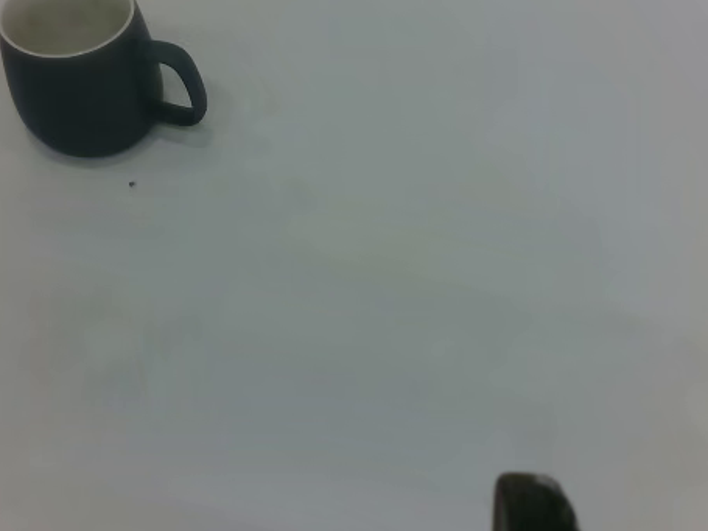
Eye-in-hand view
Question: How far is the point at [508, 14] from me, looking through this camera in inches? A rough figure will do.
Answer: 26 inches.

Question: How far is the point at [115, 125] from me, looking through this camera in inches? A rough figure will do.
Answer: 23 inches.

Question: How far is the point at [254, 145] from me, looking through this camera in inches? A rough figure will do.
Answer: 24 inches.

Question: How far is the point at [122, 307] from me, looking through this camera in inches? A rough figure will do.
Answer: 21 inches.

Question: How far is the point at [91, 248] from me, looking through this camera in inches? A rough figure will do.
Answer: 22 inches.

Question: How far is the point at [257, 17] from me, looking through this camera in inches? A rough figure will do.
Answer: 26 inches.

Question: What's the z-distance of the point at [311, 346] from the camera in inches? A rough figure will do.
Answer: 21 inches.

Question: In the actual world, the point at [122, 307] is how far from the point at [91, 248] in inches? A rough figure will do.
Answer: 2 inches.

